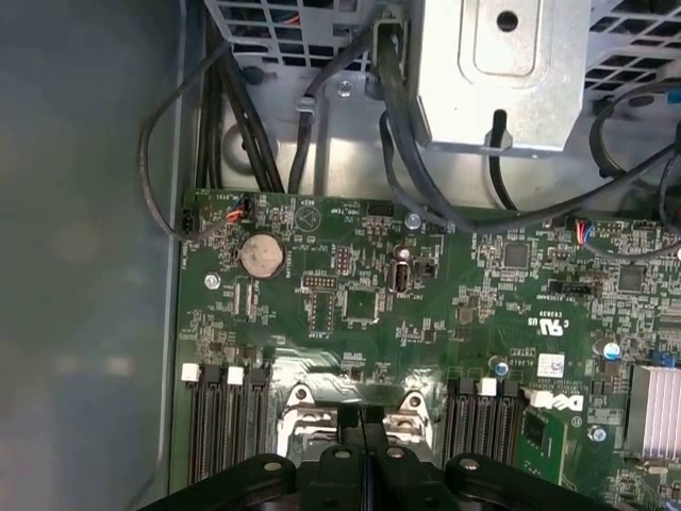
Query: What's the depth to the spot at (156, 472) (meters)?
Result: approximately 0.197 m
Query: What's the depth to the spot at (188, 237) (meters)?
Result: approximately 0.185 m
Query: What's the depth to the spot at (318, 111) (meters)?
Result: approximately 0.215 m
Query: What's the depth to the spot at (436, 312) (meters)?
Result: approximately 0.206 m
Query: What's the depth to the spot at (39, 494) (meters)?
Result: approximately 0.116 m
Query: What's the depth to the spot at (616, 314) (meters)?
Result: approximately 0.207 m
